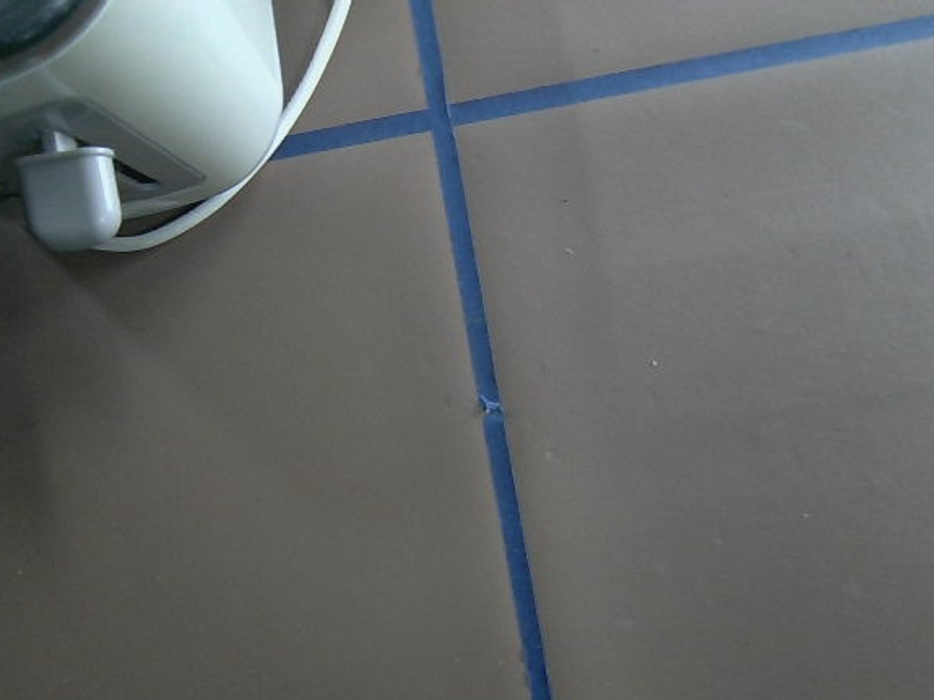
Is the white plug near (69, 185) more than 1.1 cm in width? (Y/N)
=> Y.
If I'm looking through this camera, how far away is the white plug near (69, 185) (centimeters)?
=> About 21.0 cm.
